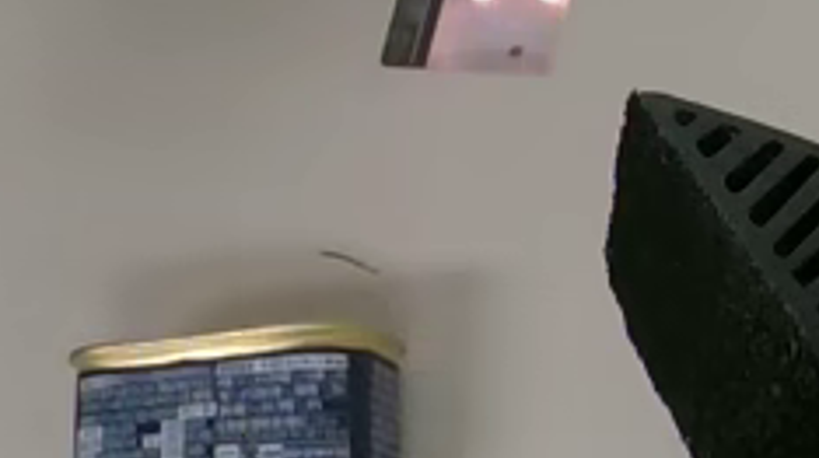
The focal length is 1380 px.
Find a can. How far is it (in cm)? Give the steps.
Location: (236, 431)
Edges: (75, 424), (400, 424)
Apparent span = 400 - 75 = 325 px
Real span: about 9.7 cm
Distance = focal length * real span / apparent span = 1380 * 9.7 / 325 = 41.2 cm
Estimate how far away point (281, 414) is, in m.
0.38
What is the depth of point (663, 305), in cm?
11.2
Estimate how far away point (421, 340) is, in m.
0.43
